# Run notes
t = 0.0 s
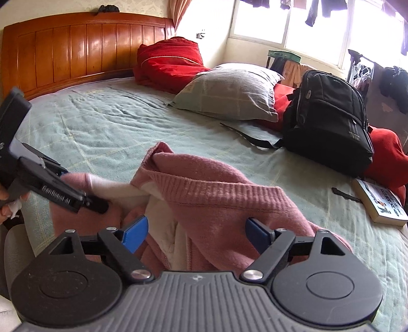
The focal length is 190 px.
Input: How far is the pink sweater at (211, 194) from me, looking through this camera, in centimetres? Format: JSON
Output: {"result_cm": 14.8}
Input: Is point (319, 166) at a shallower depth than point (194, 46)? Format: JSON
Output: {"result": true}
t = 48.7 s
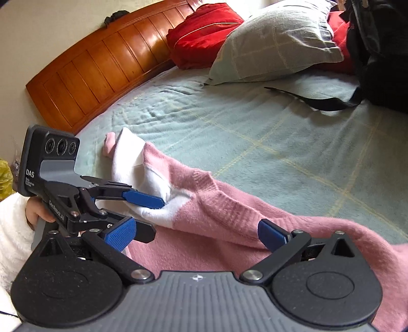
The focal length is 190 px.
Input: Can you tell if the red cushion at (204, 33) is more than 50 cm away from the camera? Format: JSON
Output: {"result": true}
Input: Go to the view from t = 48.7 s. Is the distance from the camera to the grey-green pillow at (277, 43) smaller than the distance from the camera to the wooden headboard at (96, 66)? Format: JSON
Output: {"result": true}
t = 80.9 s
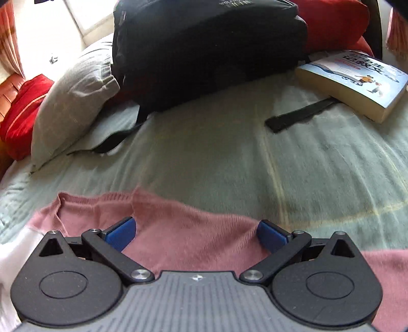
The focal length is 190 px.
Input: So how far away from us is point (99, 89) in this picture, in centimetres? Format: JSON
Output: {"result_cm": 35.6}
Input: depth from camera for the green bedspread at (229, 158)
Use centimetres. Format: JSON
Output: {"result_cm": 20.5}
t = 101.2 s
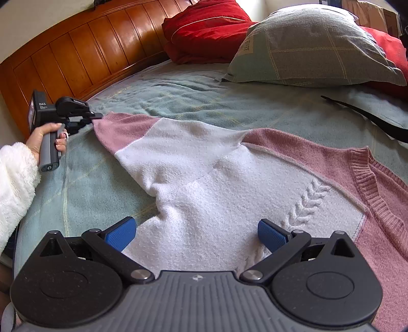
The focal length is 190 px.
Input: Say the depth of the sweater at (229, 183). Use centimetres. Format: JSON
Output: {"result_cm": 19.2}
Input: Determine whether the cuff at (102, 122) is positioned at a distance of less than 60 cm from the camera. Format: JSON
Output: {"result": true}
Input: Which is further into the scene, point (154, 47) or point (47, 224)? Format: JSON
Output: {"result": "point (154, 47)"}
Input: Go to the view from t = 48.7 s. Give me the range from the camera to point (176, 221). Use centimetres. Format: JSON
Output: {"result_cm": 21.4}
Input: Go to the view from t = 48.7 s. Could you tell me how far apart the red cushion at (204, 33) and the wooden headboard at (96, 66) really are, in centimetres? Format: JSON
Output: {"result_cm": 73.1}
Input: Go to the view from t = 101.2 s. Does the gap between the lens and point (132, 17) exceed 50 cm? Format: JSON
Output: {"result": true}
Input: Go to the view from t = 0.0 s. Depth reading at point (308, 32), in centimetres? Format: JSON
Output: {"result_cm": 155.0}
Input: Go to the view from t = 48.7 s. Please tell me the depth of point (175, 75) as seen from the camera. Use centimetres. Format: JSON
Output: {"result_cm": 93.7}
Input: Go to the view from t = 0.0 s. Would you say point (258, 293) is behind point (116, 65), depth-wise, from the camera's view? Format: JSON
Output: {"result": false}
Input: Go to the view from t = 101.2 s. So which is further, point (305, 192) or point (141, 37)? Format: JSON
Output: {"result": "point (141, 37)"}
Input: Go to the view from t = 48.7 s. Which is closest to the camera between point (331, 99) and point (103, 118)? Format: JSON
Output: {"result": "point (331, 99)"}
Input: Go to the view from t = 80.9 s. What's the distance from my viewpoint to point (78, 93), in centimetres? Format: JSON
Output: {"result_cm": 36.2}
